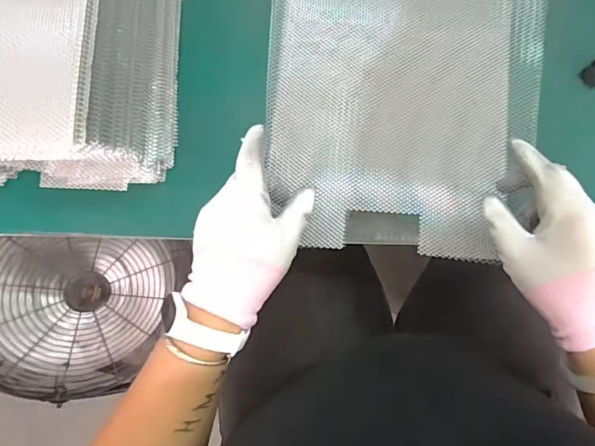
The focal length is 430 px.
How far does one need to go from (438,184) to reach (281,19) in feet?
0.71

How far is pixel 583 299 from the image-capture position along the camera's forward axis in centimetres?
31.6

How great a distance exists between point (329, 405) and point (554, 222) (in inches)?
8.38

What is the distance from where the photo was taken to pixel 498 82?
37.3 centimetres

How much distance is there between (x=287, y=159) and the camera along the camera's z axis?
412 millimetres

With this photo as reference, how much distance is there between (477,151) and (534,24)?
12.3cm

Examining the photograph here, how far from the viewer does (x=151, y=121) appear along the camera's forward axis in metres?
0.45

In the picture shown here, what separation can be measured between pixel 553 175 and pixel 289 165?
229mm

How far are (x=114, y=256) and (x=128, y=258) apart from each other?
26mm

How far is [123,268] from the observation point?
97.3cm

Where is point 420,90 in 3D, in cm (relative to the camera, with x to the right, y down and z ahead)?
(12.2, -13.1, 40.4)

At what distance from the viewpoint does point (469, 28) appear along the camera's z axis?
14.91 inches

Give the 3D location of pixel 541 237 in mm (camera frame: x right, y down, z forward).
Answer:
(193, 11, 322)

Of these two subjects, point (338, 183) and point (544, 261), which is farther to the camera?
point (338, 183)

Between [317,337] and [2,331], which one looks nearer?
[317,337]

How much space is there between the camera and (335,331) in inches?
22.46

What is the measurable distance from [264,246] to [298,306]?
0.24 meters

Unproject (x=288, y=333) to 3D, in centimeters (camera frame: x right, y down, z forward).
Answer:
(-0.9, 14.0, 57.0)

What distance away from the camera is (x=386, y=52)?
40.4 cm

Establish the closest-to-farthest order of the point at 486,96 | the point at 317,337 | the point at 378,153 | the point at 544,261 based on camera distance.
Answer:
the point at 544,261, the point at 486,96, the point at 378,153, the point at 317,337

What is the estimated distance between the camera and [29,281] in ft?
2.98

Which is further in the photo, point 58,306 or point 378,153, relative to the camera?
point 58,306

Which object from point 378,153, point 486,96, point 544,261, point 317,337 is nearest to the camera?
point 544,261
